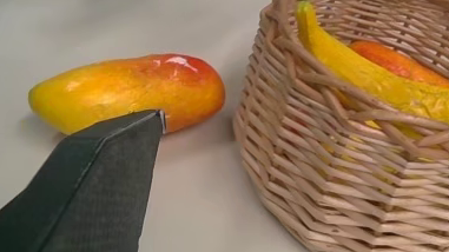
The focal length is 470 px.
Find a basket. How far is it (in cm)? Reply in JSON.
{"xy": [374, 185], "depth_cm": 21.7}
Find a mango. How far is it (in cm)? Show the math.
Position in the image: (180, 85)
Edges: (28, 101), (224, 89)
Span in pixels = √((224 - 28)² + (101 - 89)²) = 196 px
Real span ≈ 10.8 cm
Distance = focal length × real span / span in pixels = 470 × 10.8 / 196 = 25.9 cm
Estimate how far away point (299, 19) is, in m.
0.271
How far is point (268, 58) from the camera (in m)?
0.246
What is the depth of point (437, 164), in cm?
20.6
